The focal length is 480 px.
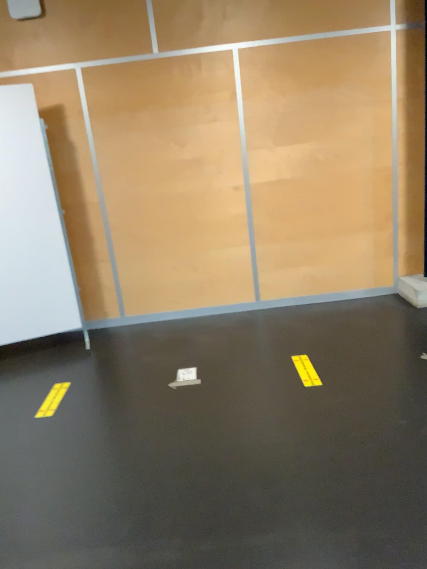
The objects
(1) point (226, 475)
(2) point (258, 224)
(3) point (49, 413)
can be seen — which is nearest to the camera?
(1) point (226, 475)

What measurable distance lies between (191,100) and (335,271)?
1808 mm

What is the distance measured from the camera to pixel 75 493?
2.09 metres

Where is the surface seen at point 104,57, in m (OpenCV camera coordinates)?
(-0.79, -1.62, 3.51)

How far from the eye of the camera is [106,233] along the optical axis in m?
3.89

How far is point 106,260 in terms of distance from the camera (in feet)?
13.0

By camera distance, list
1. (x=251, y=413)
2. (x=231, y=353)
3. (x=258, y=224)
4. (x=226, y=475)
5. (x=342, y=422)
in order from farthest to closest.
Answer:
(x=258, y=224) → (x=231, y=353) → (x=251, y=413) → (x=342, y=422) → (x=226, y=475)

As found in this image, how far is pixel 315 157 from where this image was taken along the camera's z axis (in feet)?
12.3

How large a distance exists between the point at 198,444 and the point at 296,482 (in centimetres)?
54

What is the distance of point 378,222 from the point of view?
3904 mm

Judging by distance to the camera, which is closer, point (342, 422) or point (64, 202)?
point (342, 422)

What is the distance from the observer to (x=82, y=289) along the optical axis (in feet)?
13.1

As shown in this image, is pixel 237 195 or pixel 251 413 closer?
pixel 251 413

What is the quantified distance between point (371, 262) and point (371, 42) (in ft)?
5.54

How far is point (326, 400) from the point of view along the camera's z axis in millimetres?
2598

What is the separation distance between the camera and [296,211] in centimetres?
387

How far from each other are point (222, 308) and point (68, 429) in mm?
1790

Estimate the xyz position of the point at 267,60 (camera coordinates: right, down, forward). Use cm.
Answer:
(40, -162, 355)

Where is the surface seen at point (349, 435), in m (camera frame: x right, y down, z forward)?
(0.65, 0.75, 2.27)

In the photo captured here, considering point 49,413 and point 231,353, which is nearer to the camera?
point 49,413

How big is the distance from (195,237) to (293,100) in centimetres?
130

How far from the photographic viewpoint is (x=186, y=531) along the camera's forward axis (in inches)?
71.7

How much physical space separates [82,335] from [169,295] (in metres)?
0.78
